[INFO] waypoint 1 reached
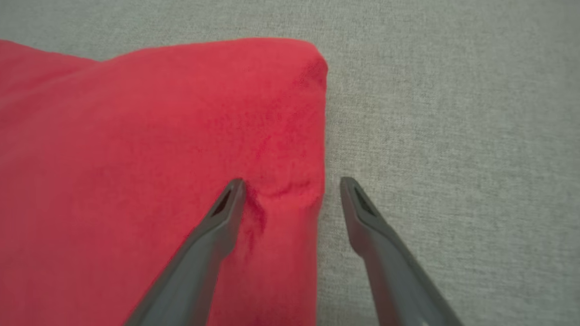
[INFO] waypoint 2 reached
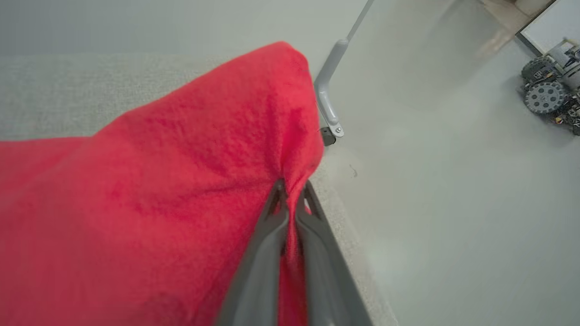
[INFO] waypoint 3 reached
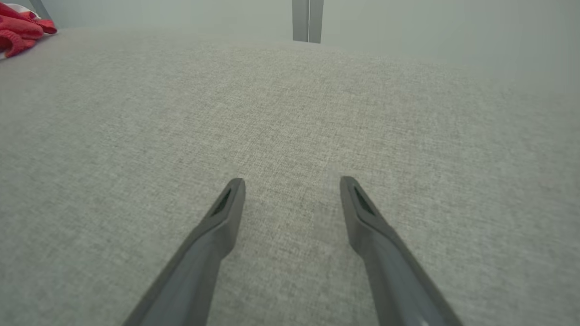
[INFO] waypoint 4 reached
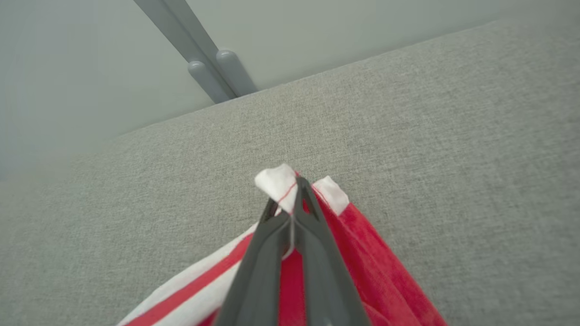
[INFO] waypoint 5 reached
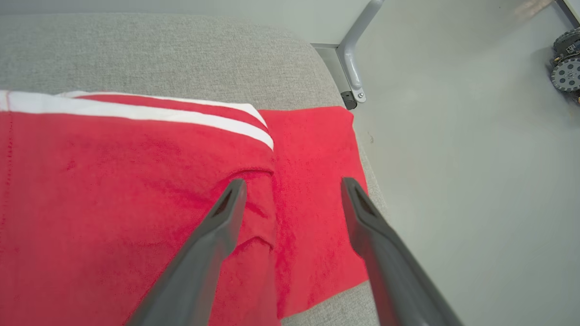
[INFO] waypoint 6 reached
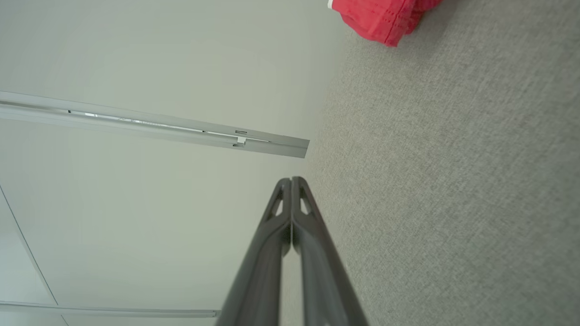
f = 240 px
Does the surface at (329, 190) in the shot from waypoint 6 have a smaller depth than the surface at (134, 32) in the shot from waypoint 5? no
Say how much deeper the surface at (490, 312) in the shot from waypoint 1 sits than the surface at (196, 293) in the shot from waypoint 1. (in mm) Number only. 40
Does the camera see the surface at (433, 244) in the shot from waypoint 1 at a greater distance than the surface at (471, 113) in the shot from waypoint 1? no
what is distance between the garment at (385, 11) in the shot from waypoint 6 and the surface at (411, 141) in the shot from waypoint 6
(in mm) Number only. 92
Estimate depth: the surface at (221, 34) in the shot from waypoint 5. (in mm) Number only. 256
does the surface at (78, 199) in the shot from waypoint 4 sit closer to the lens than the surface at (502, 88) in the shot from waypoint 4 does no
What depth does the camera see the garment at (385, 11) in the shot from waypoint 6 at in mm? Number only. 156
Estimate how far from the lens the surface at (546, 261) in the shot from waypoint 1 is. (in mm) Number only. 108
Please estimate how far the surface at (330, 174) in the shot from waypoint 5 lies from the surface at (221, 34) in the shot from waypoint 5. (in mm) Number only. 191
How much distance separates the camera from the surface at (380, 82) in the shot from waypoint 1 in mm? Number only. 145
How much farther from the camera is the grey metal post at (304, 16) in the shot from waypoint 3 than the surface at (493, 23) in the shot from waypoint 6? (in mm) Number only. 416
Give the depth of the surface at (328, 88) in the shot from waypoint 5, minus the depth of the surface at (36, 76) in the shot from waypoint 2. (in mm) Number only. 92
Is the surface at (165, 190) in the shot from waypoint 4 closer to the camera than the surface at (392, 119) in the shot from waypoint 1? no
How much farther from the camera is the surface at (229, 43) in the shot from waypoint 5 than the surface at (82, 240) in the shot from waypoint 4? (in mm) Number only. 60
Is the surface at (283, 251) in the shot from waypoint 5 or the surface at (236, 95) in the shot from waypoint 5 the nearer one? surface at (283, 251) in the shot from waypoint 5
